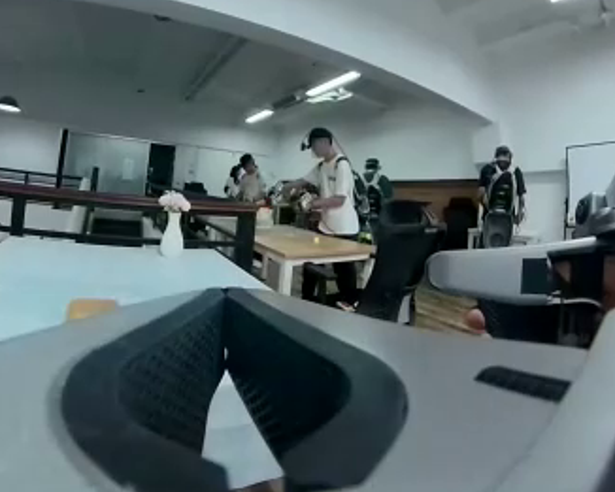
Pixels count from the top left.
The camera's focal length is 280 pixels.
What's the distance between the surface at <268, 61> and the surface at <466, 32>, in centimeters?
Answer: 307.6 centimeters.
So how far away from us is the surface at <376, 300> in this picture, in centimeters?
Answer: 151.2 centimeters.
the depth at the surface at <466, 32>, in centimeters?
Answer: 303.9 centimeters.
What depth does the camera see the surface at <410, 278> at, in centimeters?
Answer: 153.4 centimeters.
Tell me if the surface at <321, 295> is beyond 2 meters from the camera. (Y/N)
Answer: N.
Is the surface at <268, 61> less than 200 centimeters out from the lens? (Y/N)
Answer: N.
